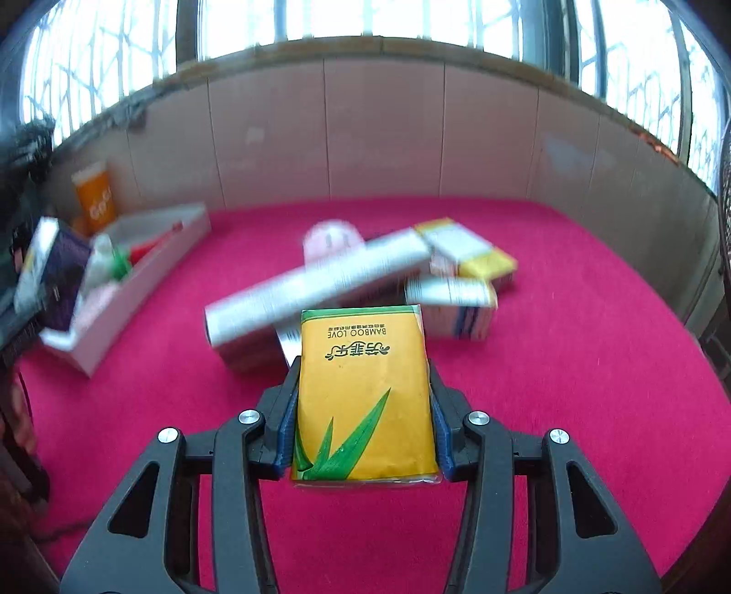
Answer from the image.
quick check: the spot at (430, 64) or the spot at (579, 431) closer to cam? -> spot at (579, 431)
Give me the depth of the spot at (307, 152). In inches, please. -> 16.4
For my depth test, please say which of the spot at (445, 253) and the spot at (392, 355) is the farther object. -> spot at (445, 253)
